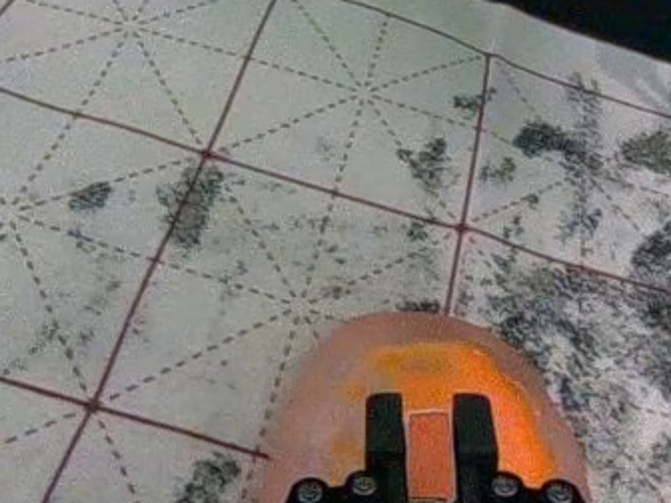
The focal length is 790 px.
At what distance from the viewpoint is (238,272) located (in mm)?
268

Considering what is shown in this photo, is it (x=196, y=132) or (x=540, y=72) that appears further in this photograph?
(x=540, y=72)

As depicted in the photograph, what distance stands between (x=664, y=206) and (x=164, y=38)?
217 mm

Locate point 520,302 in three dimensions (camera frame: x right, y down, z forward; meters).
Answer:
(0.066, 0.018, 0.282)

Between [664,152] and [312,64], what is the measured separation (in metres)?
0.16

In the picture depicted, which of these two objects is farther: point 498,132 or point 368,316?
point 498,132

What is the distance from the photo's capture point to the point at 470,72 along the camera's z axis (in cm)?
33.9

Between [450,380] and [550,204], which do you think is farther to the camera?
[550,204]

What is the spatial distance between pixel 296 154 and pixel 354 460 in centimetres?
12.0

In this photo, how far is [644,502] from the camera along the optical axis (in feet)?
0.82

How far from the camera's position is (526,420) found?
0.24 metres

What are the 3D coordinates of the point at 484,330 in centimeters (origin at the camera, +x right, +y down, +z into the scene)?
(4.9, 2.5, 25.7)

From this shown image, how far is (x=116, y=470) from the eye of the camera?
9.03 inches

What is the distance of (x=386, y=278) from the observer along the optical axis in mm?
278

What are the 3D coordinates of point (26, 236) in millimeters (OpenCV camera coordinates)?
(-99, -5, 261)

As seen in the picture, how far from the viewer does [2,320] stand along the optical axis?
9.67 inches

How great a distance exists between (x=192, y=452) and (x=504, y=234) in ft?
0.45

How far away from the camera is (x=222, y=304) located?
0.856 feet

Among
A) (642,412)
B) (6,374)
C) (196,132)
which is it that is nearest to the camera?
(6,374)

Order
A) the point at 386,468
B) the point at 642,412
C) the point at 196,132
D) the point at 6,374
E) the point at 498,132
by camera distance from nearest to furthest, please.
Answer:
1. the point at 386,468
2. the point at 6,374
3. the point at 642,412
4. the point at 196,132
5. the point at 498,132

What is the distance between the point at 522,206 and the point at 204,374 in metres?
0.14

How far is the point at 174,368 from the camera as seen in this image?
24.8 cm

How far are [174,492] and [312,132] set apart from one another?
5.53 inches
